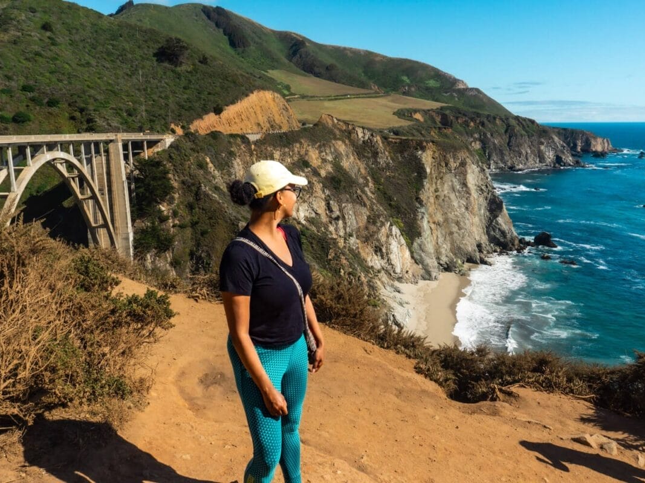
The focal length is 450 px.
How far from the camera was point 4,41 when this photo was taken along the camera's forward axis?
36.2m

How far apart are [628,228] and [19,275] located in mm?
63737

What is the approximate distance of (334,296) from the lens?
32.5 feet

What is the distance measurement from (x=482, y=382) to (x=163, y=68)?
4578 centimetres

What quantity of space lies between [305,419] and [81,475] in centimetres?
286

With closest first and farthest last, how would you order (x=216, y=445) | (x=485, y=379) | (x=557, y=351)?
(x=216, y=445) < (x=485, y=379) < (x=557, y=351)

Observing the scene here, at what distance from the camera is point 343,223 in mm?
37748

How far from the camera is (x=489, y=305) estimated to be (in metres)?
33.5

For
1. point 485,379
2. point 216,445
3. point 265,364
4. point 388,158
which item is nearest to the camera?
point 265,364

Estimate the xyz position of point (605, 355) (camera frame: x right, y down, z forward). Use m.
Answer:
(16.31, 6.56, 25.82)

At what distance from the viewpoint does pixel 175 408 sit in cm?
537

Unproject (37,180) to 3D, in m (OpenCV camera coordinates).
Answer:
(-16.70, -3.60, 27.13)

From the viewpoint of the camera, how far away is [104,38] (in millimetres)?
45265

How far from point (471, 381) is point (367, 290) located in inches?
870

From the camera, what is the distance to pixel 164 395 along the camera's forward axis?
562 cm

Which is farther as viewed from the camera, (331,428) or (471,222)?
(471,222)

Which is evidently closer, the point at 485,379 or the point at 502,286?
the point at 485,379

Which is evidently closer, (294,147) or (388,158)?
(294,147)

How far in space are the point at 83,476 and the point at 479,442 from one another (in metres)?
4.69

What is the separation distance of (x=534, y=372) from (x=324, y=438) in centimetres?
514

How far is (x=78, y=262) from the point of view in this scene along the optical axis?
7.81 m

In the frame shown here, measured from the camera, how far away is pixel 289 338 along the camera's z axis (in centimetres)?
303

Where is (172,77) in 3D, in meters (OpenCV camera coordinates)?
(-14.46, -15.86, 44.31)
